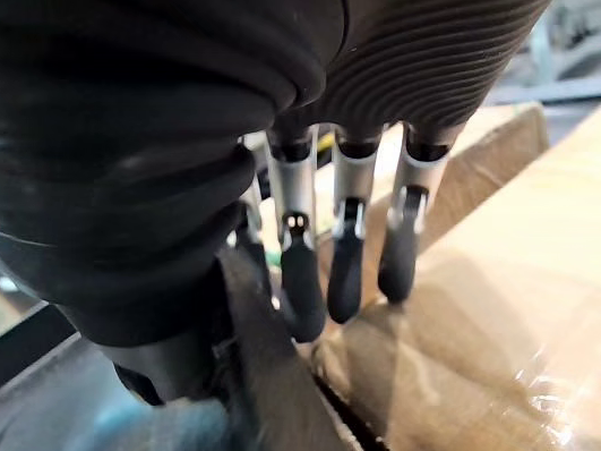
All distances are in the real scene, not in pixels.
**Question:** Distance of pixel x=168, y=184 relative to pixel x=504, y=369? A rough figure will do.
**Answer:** 9 cm

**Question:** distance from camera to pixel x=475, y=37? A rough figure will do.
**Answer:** 7 cm

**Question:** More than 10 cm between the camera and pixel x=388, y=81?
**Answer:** no

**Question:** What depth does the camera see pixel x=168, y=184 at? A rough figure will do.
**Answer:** 6 cm

